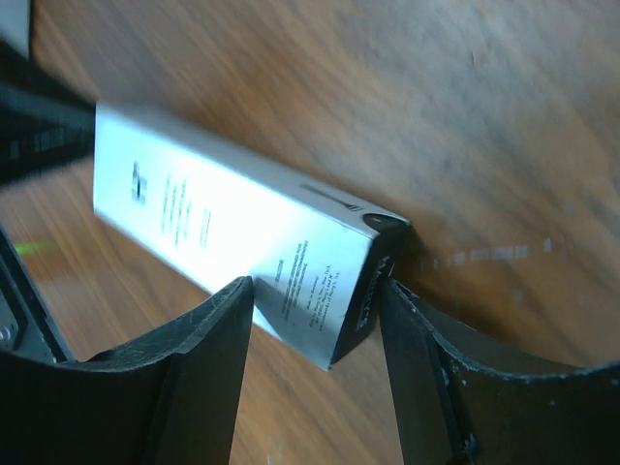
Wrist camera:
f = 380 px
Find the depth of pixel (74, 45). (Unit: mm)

254 mm

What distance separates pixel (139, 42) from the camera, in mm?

215 mm

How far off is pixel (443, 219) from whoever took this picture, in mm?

138 mm

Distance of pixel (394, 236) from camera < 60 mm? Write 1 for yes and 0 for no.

0

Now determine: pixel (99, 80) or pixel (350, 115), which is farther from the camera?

pixel (99, 80)

